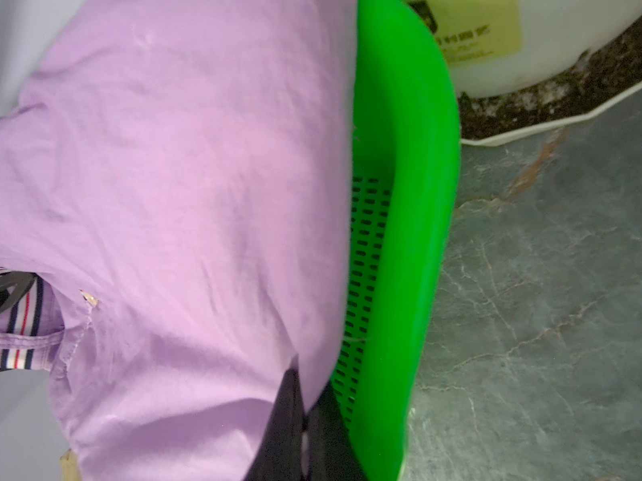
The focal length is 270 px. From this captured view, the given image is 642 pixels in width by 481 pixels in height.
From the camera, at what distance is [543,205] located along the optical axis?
0.450 feet

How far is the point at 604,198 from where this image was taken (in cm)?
12.6

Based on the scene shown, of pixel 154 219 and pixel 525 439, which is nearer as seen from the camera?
pixel 154 219

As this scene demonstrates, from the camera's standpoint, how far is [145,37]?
2.49 inches

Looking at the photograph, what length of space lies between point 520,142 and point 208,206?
6.01 inches

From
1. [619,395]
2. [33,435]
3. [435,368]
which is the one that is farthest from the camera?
[33,435]

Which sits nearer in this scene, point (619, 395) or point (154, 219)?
point (154, 219)

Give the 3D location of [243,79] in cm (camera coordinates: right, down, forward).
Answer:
(-1.8, -3.5, 6.1)

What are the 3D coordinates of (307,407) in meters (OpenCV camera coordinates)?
(-0.004, 0.043, 0.075)

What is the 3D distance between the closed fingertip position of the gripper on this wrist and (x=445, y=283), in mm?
103

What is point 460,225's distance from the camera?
0.16 meters

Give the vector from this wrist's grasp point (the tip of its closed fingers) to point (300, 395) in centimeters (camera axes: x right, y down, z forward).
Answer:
(0.1, -0.9, -2.2)

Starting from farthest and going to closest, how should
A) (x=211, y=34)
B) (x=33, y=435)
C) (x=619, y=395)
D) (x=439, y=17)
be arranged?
(x=33, y=435), (x=619, y=395), (x=439, y=17), (x=211, y=34)

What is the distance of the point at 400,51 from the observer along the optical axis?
68 mm

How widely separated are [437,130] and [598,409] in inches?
5.61

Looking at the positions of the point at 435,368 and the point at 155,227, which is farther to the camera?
the point at 435,368

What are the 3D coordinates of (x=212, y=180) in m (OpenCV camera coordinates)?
(-0.029, -0.015, 0.068)

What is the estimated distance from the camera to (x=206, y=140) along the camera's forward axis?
6.5cm

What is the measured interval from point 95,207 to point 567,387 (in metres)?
0.20

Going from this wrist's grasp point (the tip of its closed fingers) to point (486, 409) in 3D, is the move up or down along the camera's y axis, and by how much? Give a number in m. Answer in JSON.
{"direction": "down", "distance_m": 0.032}

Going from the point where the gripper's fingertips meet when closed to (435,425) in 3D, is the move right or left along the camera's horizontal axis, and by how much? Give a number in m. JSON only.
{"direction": "right", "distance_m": 0.071}

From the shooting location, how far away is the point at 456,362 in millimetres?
155

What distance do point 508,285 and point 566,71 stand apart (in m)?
0.09

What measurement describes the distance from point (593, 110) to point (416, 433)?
0.557ft

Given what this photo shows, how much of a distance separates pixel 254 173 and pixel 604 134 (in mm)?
154

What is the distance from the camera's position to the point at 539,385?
13.7 cm

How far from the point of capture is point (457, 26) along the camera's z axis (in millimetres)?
95
